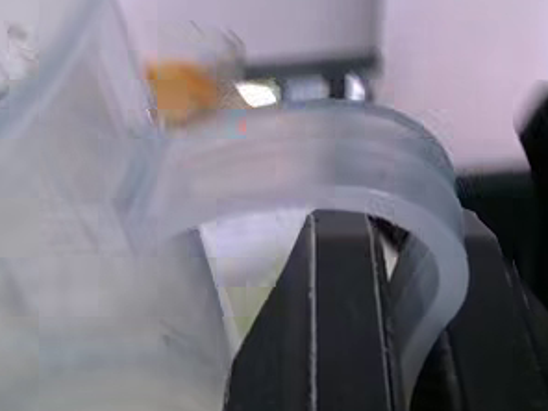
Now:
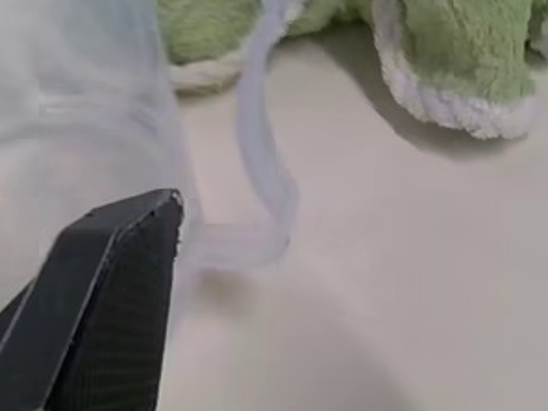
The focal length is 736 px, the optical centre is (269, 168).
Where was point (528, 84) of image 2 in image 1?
out of view
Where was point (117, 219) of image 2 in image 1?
on the gripper
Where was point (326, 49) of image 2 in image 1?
out of view
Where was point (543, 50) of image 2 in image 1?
out of view
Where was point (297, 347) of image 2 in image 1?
out of view
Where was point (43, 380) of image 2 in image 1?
on the gripper
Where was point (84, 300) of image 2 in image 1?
on the gripper
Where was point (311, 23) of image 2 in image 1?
out of view
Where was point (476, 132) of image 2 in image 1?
out of view
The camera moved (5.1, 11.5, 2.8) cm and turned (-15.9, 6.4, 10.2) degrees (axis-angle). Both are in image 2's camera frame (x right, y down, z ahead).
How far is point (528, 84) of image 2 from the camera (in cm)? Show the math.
Match in image 1: out of view, so can't triangulate
Depth ~ 20.0 cm
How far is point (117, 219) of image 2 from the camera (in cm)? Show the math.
Match in image 1: it moves with the camera, so can't triangulate
Depth ~ 8.2 cm
